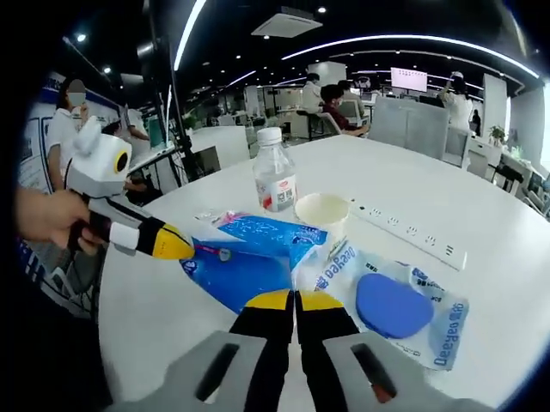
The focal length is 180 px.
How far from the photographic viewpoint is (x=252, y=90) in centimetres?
443.8

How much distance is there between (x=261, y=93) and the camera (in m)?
4.52

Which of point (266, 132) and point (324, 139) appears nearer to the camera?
point (266, 132)

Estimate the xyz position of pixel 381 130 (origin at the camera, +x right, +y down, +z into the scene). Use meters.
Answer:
(0.565, -0.491, 0.944)

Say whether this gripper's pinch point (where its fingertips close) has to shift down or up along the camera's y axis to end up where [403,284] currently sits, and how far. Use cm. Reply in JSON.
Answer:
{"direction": "down", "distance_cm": 4.2}

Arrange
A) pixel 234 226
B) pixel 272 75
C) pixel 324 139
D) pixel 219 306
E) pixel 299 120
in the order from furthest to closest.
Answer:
1. pixel 272 75
2. pixel 299 120
3. pixel 324 139
4. pixel 219 306
5. pixel 234 226

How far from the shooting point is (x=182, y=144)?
724 mm

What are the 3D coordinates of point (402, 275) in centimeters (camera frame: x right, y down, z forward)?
(15.2, 9.0, 19.9)

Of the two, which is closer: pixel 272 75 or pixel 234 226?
pixel 234 226

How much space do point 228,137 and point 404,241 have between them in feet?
7.73

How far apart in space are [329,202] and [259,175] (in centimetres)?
10.6

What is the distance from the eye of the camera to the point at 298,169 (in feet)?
1.88

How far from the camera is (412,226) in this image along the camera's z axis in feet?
0.98

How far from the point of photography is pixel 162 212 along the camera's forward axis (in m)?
0.44

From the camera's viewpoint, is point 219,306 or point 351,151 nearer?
point 219,306

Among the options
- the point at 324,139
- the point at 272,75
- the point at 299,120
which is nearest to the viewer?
the point at 324,139

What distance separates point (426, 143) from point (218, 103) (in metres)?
5.46

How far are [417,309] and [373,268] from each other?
8.9cm

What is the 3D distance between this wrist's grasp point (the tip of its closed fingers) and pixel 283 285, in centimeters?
1.9

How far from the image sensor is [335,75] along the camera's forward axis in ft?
12.93

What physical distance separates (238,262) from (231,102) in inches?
228.49

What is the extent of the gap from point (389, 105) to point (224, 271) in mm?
1181

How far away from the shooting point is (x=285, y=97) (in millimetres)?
4504

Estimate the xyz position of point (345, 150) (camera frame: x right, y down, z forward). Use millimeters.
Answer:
(236, -247, 711)

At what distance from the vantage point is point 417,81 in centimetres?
183.2

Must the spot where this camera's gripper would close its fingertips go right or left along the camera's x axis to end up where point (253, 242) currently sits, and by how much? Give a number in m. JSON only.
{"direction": "left", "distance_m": 0.043}

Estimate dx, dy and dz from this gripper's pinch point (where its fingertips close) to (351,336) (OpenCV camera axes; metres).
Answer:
(0.014, -0.004, -0.071)
